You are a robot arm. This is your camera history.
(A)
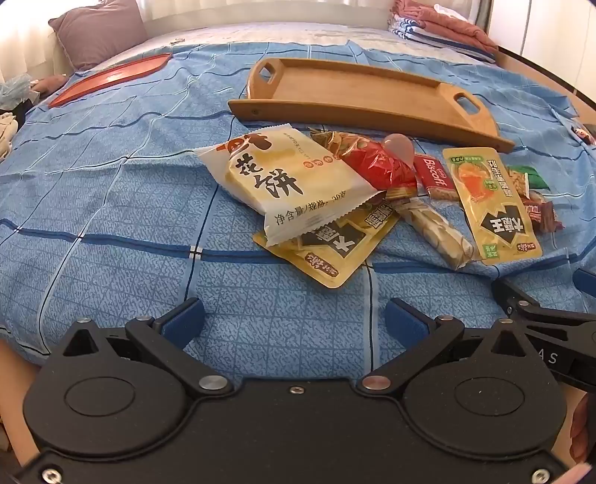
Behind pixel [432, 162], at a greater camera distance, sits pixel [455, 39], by 29 inches.
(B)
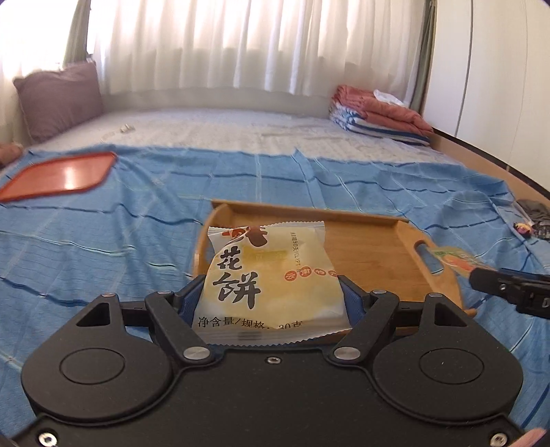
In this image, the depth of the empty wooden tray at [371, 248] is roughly 16 inches.
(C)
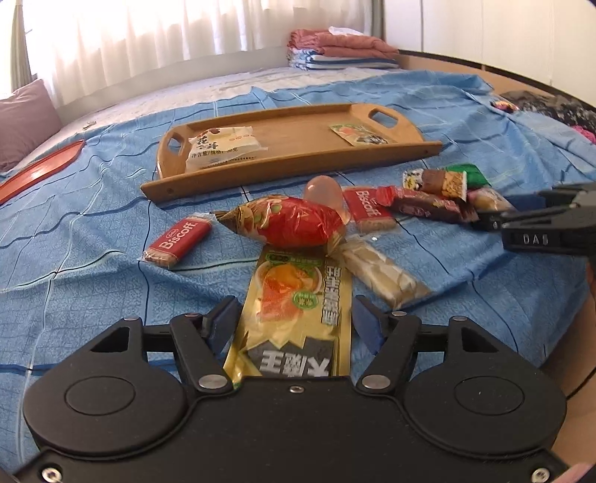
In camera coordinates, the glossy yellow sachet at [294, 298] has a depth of 6 inches.
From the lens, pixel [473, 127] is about 17 inches away.
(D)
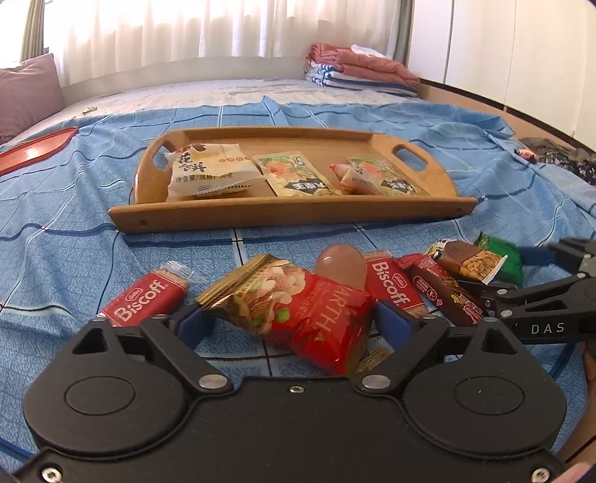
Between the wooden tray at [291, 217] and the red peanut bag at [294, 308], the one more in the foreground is the red peanut bag.
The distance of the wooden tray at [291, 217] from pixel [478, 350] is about 7 inches.
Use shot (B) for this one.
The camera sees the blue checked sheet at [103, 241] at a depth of 13 inches.
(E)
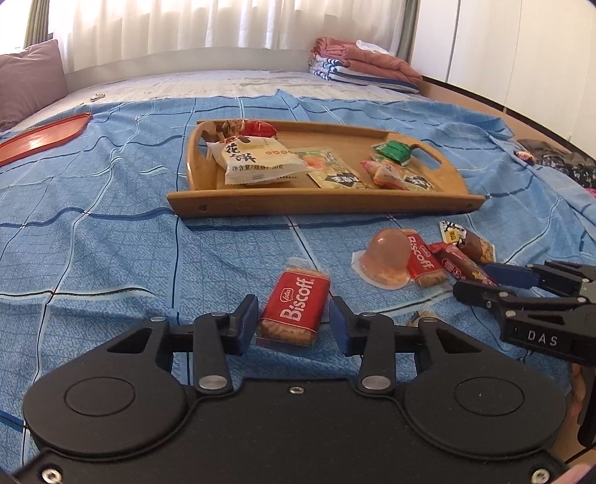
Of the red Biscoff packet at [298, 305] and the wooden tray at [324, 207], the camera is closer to the red Biscoff packet.
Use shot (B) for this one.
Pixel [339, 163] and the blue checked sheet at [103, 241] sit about 27 inches from each other.
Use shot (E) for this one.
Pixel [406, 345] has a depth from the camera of 4 inches.
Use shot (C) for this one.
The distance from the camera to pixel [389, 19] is 50 inches.
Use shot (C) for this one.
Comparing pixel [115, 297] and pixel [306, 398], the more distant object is pixel [115, 297].
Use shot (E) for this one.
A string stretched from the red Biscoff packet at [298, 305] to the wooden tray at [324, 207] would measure 5 inches.
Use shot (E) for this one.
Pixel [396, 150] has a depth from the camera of 16 inches.
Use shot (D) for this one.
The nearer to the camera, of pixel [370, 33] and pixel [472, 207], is pixel [472, 207].
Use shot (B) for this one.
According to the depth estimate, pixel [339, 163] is 31 inches from the camera.
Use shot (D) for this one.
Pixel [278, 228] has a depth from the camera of 9 inches.
